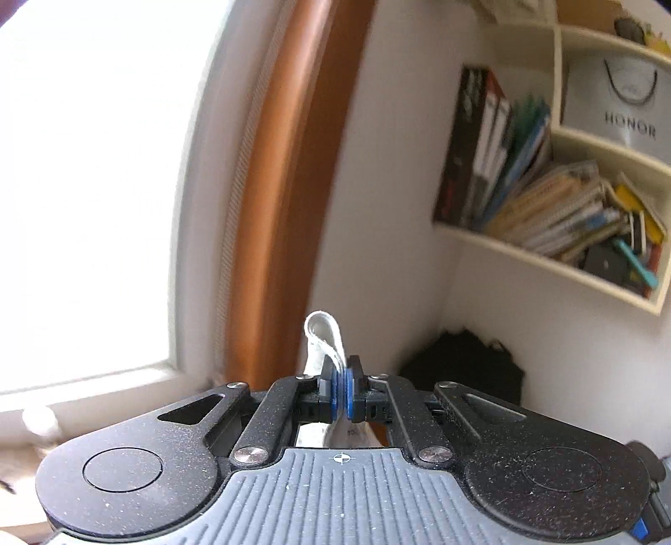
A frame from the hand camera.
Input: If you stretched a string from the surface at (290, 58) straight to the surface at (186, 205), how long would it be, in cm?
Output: Approximately 23 centimetres.
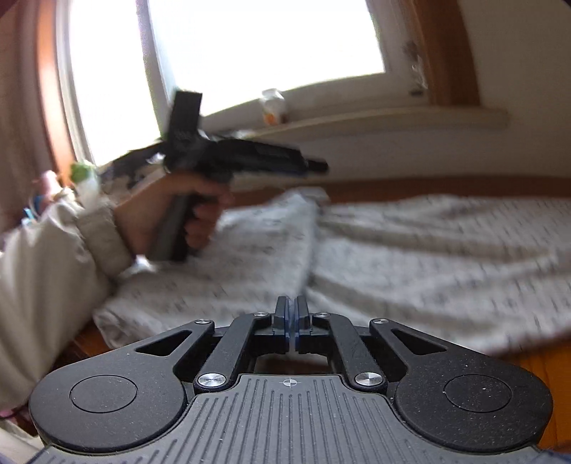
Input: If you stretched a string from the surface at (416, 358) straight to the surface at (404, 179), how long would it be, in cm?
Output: Approximately 40 centimetres.
